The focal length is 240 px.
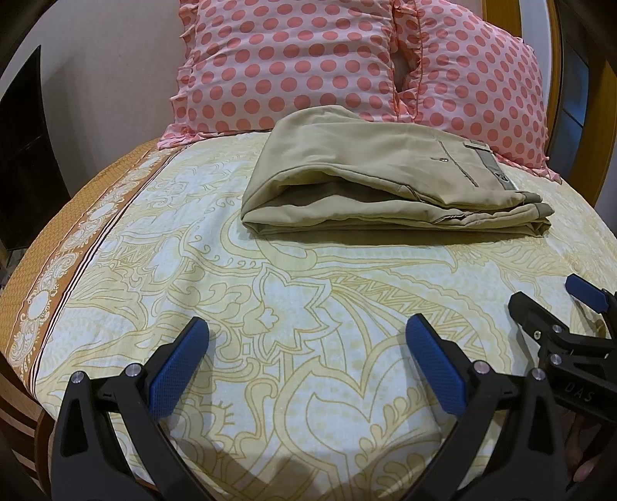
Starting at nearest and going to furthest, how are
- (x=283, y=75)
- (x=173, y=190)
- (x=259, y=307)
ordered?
1. (x=259, y=307)
2. (x=173, y=190)
3. (x=283, y=75)

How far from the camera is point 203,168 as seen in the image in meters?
0.262

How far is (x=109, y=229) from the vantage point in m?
0.183

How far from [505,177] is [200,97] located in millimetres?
518

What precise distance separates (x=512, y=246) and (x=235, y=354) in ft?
0.762

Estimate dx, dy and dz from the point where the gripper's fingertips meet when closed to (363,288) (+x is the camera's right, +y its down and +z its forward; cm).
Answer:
(3.1, -1.4, 0.1)

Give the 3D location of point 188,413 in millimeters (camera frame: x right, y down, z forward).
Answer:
(-54, 73, 79)

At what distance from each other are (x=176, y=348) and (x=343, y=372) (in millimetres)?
73

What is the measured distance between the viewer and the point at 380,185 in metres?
0.150

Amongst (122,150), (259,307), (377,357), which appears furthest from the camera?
(122,150)

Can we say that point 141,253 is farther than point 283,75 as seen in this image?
No

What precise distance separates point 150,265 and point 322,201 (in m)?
0.131

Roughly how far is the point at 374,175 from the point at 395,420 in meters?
0.143

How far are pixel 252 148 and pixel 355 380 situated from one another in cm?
30.4

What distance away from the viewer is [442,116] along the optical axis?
34.9 centimetres

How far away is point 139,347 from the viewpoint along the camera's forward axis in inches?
3.62

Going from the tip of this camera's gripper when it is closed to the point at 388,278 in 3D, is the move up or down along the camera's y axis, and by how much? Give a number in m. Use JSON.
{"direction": "up", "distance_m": 0.019}

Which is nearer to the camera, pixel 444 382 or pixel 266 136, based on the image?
pixel 444 382

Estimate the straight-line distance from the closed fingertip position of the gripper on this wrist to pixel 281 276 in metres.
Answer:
0.026

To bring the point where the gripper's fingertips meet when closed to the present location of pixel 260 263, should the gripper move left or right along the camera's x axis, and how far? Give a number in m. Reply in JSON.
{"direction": "left", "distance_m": 0.029}

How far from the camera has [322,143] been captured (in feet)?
0.738

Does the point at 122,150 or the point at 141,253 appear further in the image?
the point at 122,150

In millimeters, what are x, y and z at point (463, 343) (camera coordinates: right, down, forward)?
(82, 48, 99)

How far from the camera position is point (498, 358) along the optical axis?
86 mm

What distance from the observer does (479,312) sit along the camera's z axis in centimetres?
11.3

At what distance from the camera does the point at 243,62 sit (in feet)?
1.012

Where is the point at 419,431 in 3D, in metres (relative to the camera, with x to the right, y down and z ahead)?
(0.047, 0.076, 0.070)
